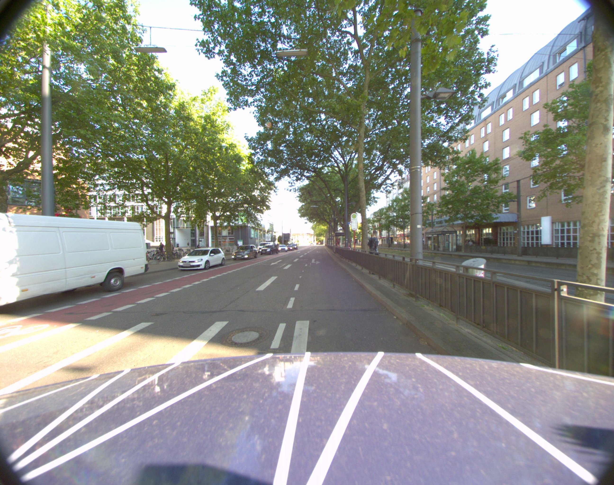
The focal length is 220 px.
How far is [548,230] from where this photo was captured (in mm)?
27137

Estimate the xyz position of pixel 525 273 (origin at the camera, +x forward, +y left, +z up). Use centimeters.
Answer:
(1116, -1127, -147)

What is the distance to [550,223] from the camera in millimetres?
26926

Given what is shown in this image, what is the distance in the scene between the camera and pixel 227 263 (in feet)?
65.4

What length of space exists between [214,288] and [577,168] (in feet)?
63.9

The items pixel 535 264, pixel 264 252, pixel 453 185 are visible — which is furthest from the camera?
pixel 264 252

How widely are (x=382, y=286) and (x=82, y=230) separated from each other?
9838mm

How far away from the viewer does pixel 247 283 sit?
31.1 ft

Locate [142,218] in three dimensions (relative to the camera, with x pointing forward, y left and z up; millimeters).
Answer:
(26677, 20520, 3202)

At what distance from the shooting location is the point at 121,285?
803 centimetres

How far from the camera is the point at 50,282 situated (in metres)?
5.86

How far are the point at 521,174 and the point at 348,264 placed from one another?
3411cm

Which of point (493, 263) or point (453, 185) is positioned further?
point (453, 185)

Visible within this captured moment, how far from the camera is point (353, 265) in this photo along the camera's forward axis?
1322 centimetres

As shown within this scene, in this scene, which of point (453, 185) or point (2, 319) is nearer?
point (2, 319)

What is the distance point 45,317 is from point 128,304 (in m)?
1.64

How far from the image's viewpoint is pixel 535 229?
29.1 m

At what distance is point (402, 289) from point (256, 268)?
36.1ft

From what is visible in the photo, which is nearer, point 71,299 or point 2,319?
point 2,319

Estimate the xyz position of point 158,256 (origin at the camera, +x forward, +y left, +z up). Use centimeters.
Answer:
(1914, 1330, -101)

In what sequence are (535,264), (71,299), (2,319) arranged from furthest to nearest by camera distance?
(535,264)
(71,299)
(2,319)

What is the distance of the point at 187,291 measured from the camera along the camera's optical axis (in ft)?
26.5

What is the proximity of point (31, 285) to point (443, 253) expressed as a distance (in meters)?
28.1
